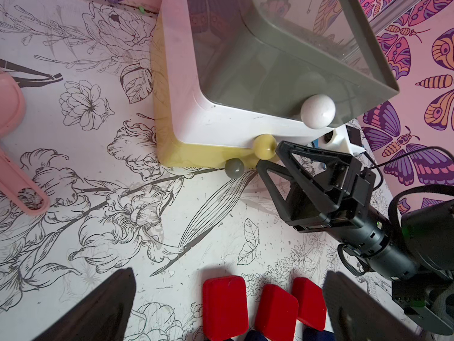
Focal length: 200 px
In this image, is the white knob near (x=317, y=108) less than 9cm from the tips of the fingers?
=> no
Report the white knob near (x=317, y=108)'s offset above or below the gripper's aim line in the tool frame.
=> up: 4.9cm
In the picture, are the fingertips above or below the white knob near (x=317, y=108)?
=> below
